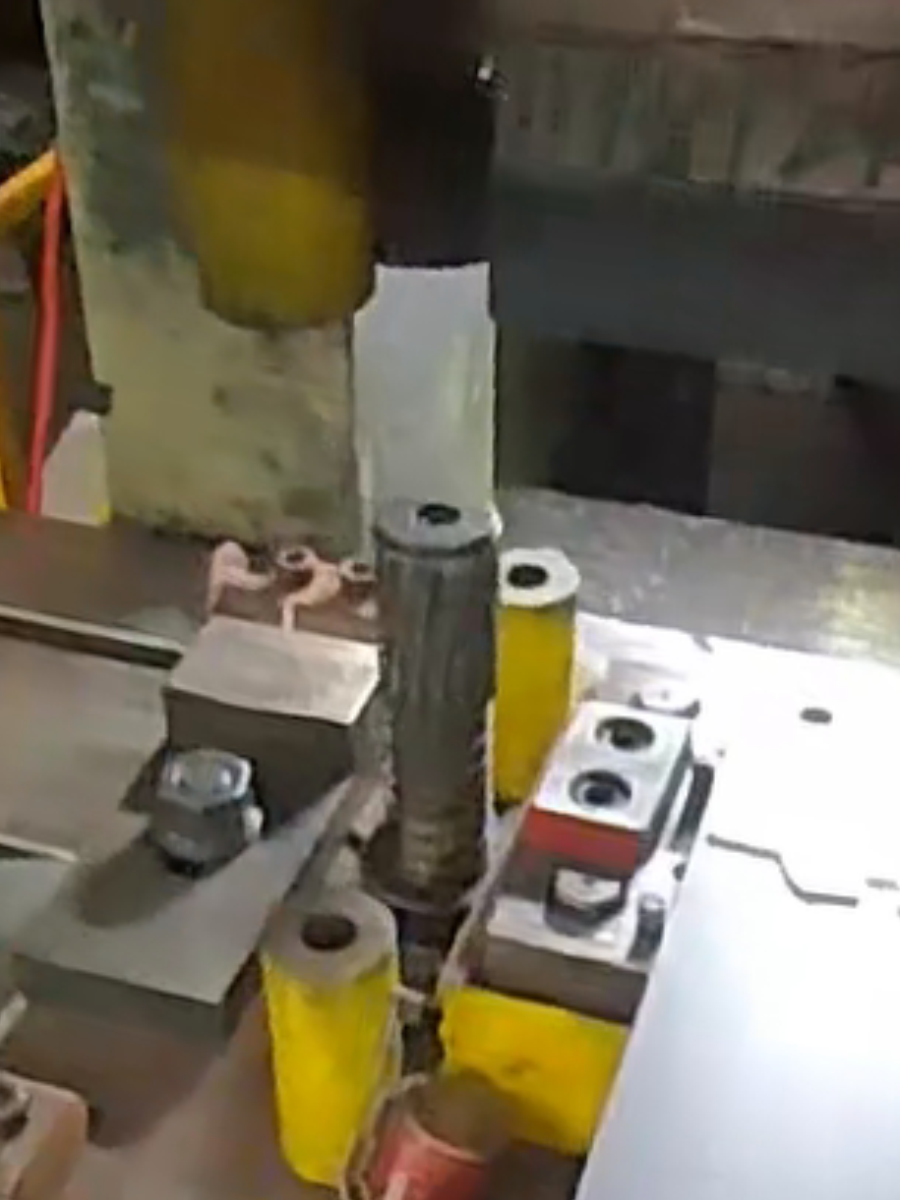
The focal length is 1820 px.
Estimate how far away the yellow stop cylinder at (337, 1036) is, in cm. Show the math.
Opposite edges: (329, 887), (329, 1189)
Real size ≈ 9.2 cm
Size in the image = 1189 − 887 = 302 px
Distance from the camera = focal length × real size / size in the image = 1820 × 9.2 / 302 = 55.4 cm
